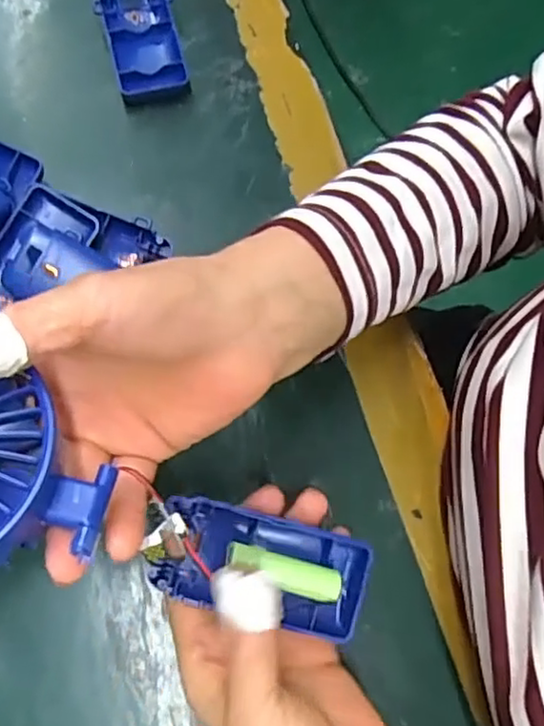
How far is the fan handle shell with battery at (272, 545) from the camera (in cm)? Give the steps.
Opposite edges: (146, 546), (361, 604)
Physical span ≈ 9.6 cm
Span in pixels = √((361 − 146)² + (604 − 546)²) = 223 px
Focal length ≈ 640 px
Distance = focal length × physical span / span in pixels = 640 × 9.6 / 223 = 27.6 cm
